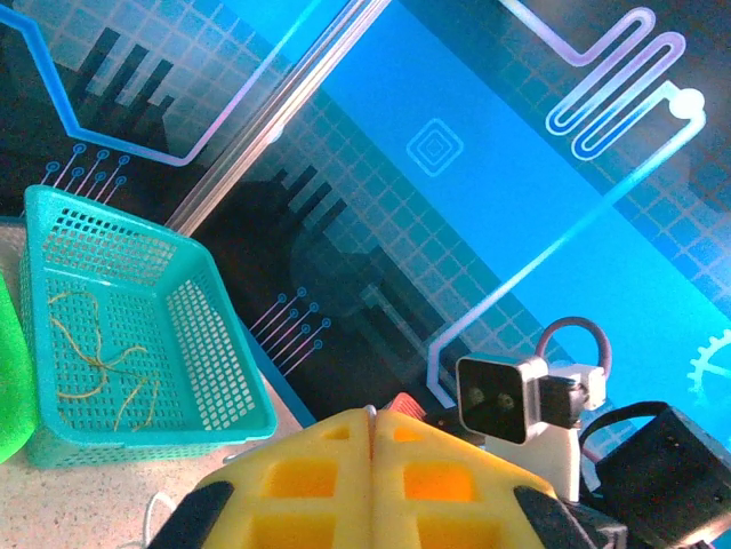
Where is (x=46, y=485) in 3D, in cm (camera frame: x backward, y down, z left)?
(-41.0, 19.7, 29.8)

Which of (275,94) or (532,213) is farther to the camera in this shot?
(275,94)

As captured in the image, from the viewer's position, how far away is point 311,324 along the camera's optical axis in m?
0.813

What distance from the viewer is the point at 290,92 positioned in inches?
30.62

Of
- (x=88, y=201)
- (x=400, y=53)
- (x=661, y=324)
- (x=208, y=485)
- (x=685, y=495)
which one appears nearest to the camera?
(x=208, y=485)

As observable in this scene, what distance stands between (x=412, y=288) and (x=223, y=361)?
0.322 meters

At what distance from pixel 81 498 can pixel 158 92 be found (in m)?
0.519

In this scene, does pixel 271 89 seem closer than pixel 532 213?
No

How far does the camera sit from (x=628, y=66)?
62.0cm

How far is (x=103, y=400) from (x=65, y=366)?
0.189 feet

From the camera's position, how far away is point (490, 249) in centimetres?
70.0

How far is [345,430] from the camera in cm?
8.2

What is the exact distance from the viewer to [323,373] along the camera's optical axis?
806mm

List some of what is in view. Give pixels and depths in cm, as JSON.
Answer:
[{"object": "teal basket", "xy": [217, 343], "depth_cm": 62.4}]

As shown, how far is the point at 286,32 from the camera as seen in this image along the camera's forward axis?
0.698 meters

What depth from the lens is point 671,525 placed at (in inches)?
8.82

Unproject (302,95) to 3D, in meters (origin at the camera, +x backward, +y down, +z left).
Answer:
(-0.789, -0.317, 0.113)

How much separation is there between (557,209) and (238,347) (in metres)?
0.504
